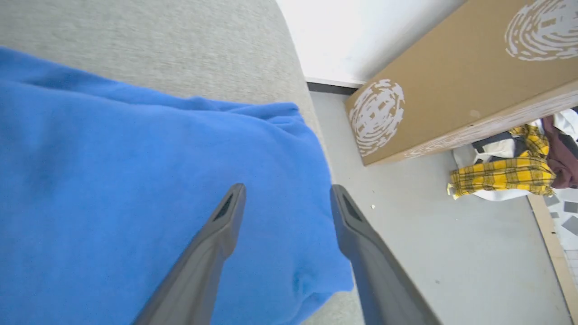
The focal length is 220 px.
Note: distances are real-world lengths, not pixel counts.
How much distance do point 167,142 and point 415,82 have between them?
61.5cm

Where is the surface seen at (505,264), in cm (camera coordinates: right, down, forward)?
(92.6, 44.0, 90.0)

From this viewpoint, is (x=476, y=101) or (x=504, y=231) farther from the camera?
(x=504, y=231)

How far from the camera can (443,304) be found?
0.700 meters

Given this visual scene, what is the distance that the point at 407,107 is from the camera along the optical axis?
1.895ft

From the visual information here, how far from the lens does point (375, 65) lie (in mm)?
698

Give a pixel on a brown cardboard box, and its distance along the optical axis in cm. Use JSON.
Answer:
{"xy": [451, 81], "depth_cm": 48.9}

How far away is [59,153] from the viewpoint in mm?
88

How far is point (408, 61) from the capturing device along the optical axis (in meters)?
0.568

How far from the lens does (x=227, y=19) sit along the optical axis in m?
0.218

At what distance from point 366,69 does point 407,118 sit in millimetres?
230

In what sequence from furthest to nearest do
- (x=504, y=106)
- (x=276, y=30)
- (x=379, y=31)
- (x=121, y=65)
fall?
(x=379, y=31) → (x=504, y=106) → (x=276, y=30) → (x=121, y=65)

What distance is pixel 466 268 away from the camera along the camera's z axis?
2.605 feet

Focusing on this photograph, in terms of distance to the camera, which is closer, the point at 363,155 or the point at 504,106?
the point at 504,106

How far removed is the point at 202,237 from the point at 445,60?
0.627m

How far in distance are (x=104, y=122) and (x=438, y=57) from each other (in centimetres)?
63.7

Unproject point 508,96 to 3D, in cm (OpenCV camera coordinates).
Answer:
(42.6, -12.4, 41.0)

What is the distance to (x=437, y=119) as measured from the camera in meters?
0.520

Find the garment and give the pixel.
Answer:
[135, 189]
